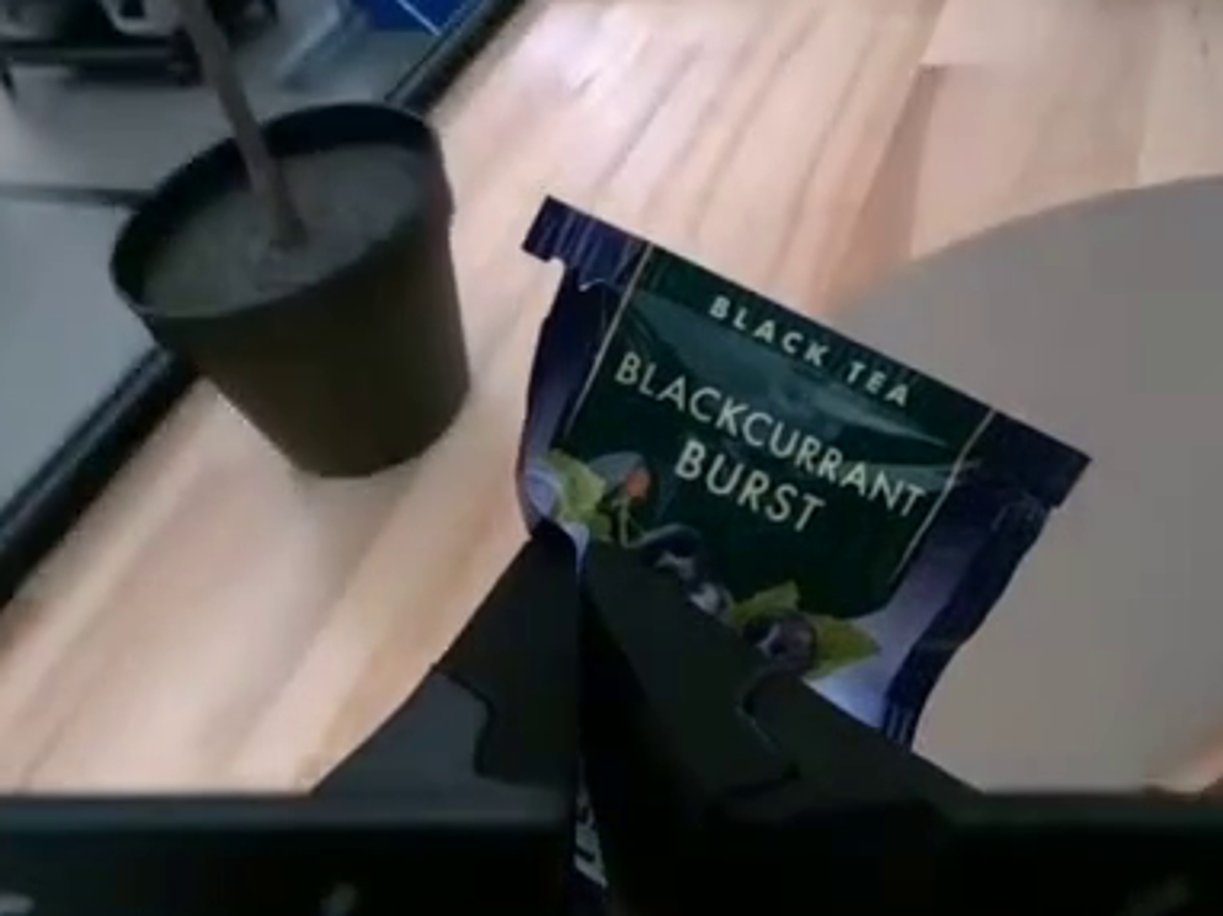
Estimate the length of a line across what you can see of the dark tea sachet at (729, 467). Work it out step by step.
Physical span ≈ 5.7 cm
Endpoints: (533, 369), (996, 601)
Apparent span = sqrt((996 - 533)^2 + (601 - 369)^2) = 518 px
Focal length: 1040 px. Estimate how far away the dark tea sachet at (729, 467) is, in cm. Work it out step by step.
Distance = focal length * physical span / apparent span = 1040 * 5.7 / 518 = 11.4 cm
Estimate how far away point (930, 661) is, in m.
0.114
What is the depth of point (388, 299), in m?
0.330
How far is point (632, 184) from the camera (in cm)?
47.3
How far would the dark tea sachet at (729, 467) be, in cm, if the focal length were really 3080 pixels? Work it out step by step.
Distance = focal length * physical span / apparent span = 3080 * 5.7 / 518 = 33.9 cm
